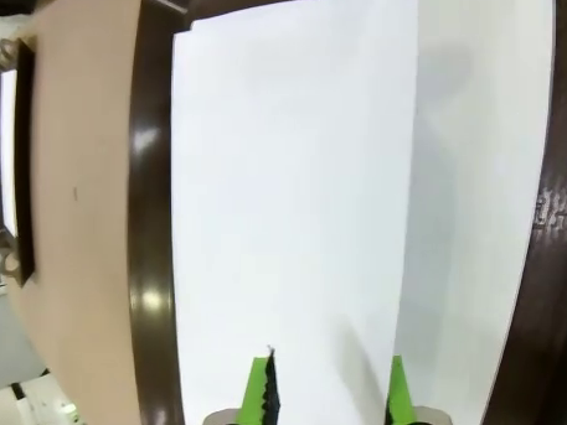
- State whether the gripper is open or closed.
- Open
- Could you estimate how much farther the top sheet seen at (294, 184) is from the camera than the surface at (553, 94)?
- 88 mm
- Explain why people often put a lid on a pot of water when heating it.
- A lid traps heat and steam, so the water boils sooner.
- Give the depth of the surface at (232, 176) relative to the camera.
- 249 mm
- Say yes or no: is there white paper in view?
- Yes, there is white paper in view.
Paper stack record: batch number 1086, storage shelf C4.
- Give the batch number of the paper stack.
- 1086
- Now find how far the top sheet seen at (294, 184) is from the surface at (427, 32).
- 95 mm
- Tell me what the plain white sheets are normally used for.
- Writing or printing on
